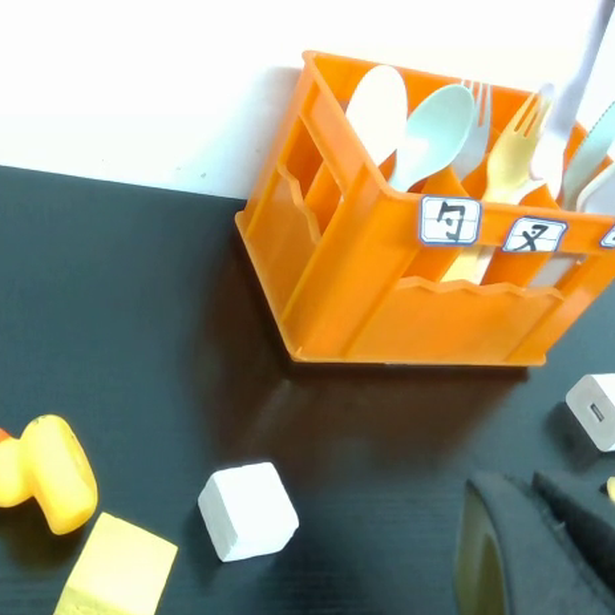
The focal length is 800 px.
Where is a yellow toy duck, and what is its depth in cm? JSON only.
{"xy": [44, 465], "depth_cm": 34.3}
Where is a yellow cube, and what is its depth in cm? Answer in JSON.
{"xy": [117, 578], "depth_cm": 31.9}
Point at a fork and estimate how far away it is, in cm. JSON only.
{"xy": [472, 153], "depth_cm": 46.9}
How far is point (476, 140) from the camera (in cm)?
46.4
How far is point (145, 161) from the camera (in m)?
0.563
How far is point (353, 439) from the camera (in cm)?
46.9
